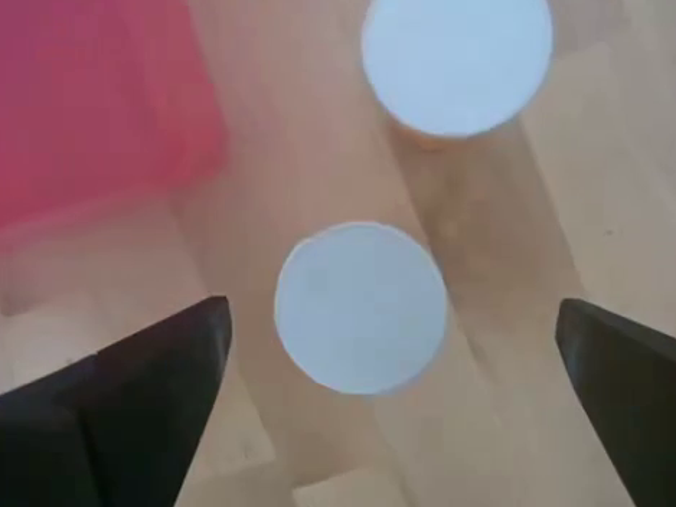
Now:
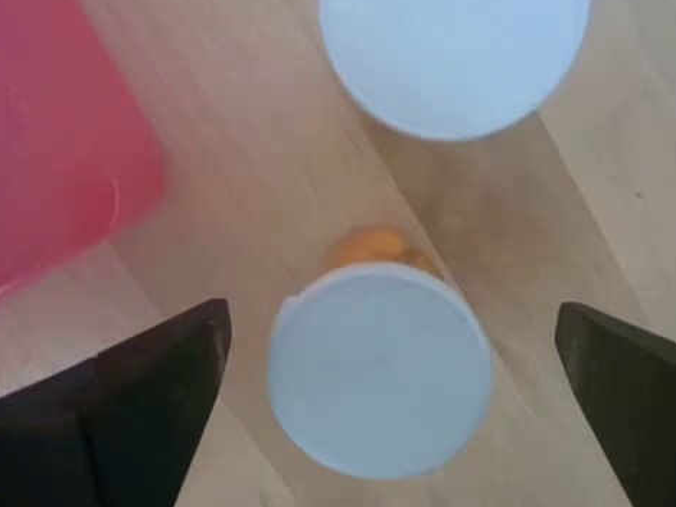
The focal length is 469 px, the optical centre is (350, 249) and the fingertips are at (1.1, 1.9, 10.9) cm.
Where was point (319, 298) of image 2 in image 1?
[325, 241]
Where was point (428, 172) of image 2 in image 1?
[435, 187]
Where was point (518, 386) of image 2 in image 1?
[484, 380]
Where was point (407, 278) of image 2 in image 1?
[396, 234]
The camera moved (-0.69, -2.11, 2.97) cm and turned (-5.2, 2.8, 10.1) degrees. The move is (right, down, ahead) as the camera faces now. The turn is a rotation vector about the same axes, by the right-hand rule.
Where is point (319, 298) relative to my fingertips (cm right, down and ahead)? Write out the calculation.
Same point in image 1: (325, 241)
Lens distortion: small
Corrected for the turn = (325, 241) rotated by (5.2, -2.8, -10.1) degrees = (297, 205)
Disparity in y = 205 - 298 = -93 px
Pixels from centre = 205 - 249 = -44 px
Depth = (focal length · move down - pixels from centre · move ahead) / disparity = (469 · (-2.11) - (-44) · 2.97) / (-93) = (-989.59 - (-130.68)) / (-93) = -858.91 / (-93) = 9.2 cm
Right of the camera = (x - centre x) · depth / focal length = (319 - 350) · 9.2 / 469 = -0.6 cm
Down from the camera = (y - centre y) · depth / focal length = (298 - 249) · 9.2 / 469 = 1.0 cm
Offset = (right, down, depth) - fingertips = (-0.6, 1.0, 9.2) - (1.1, 1.9, 10.9) = (-1.7, -0.9, -1.7) cm
Is that point where the fingertips would close? maybe
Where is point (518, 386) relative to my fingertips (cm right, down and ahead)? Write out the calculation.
Same point in image 1: (484, 380)
Lens distortion: small
Corrected for the turn = (484, 380) rotated by (5.2, -2.8, -10.1) degrees = (474, 311)
Disparity in y = 311 - 386 = -75 px
Pixels from centre = 311 - 249 = 62 px
Depth = (focal length · move down - pixels from centre · move ahead) / disparity = (469 · (-2.11) - 62 · 2.97) / (-75) = (-989.59 - 184.14) / (-75) = -1173.73 / (-75) = 15.6 cm
Right of the camera = (x - centre x) · depth / focal length = (518 - 350) · 15.6 / 469 = 5.6 cm
Down from the camera = (y - centre y) · depth / focal length = (386 - 249) · 15.6 / 469 = 4.6 cm
Offset = (right, down, depth) - fingertips = (5.6, 4.6, 15.6) - (1.1, 1.9, 10.9) = (4.5, 2.7, 4.7) cm
Is that point where the fingertips would close? no
